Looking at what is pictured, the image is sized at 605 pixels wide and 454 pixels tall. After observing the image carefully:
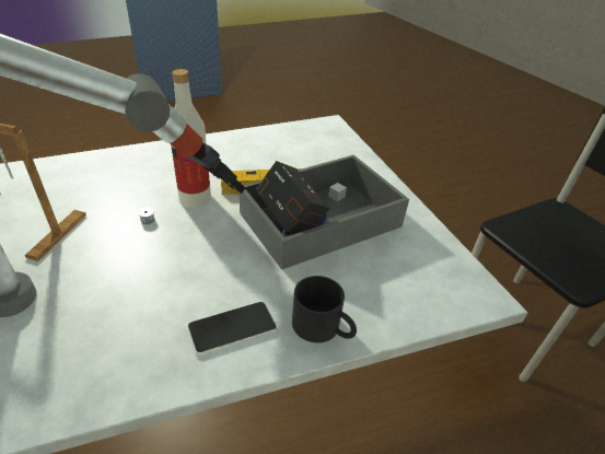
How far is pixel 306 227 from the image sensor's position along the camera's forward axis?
2.948 ft

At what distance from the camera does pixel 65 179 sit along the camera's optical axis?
107.8 cm

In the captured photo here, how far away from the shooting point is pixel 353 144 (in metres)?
1.282

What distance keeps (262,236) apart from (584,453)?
140.1 centimetres

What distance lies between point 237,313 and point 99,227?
40.2 cm

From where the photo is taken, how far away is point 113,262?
2.858 ft

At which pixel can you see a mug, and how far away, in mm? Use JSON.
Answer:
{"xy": [320, 300], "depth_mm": 808}

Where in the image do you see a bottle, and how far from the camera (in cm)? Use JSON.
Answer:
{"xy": [186, 169], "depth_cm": 95.3}

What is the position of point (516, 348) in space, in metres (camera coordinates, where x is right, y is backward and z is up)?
(0.849, -1.876, -0.488)

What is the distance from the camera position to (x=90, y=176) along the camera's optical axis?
109.5 centimetres

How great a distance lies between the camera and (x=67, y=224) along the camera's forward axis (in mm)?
931

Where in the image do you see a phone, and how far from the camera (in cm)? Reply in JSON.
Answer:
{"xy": [231, 328], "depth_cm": 75.7}

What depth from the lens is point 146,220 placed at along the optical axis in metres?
0.960

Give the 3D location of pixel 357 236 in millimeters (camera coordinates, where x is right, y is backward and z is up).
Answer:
(111, -950, -21)

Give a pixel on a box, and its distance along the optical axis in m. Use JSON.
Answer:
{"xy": [291, 198], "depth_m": 0.878}

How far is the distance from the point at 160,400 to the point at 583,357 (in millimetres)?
1804

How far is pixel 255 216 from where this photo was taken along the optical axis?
92.9cm

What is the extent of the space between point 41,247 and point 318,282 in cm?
57.1
